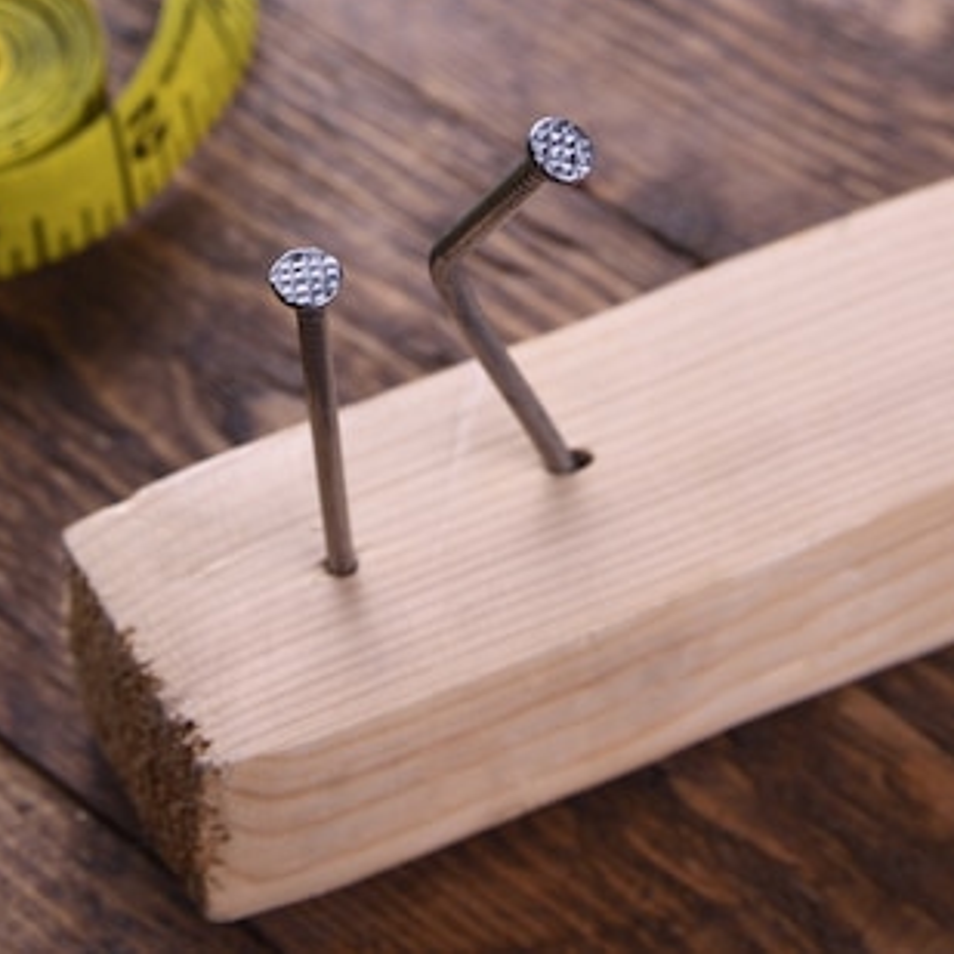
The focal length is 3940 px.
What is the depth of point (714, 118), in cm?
53.3
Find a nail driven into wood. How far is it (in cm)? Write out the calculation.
Pixel: (458, 294)
Endpoints: (544, 115), (544, 464)
Apparent span = 464 - 115 = 349 px
Real span ≈ 3.8 cm
Depth = focal length * real span / apparent span = 3940 * 3.8 / 349 = 42.9 cm
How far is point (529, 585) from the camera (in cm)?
46.0
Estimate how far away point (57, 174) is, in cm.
50.6
